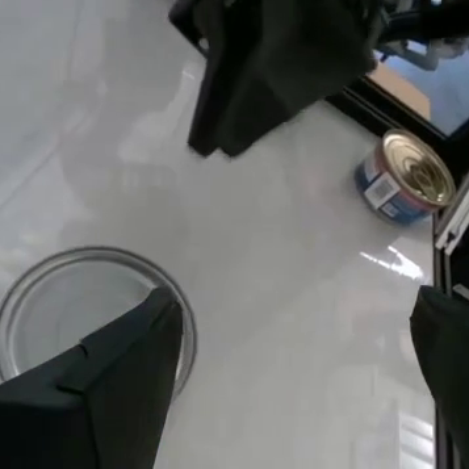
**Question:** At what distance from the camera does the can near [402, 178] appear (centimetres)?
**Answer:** 36.1 cm.

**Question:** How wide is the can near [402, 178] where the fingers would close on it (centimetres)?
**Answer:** 7.4 cm.

